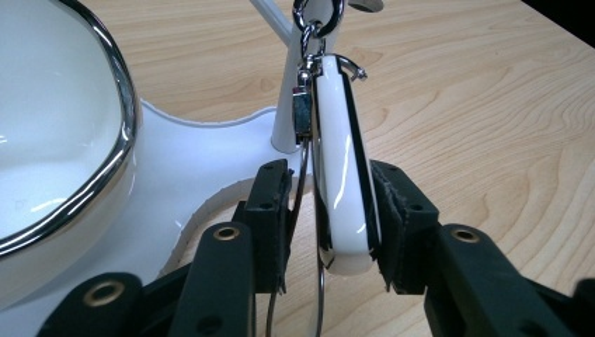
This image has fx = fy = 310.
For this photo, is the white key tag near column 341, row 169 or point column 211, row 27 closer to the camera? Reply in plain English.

The white key tag near column 341, row 169 is nearer the lens.

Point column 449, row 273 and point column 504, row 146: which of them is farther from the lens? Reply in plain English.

I think point column 504, row 146.

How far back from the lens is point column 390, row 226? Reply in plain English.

I'd estimate 3.2 inches.

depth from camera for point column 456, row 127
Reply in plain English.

It's roughly 9.9 inches from the lens.

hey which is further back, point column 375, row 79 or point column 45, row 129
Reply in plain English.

Point column 375, row 79 sits farther back.

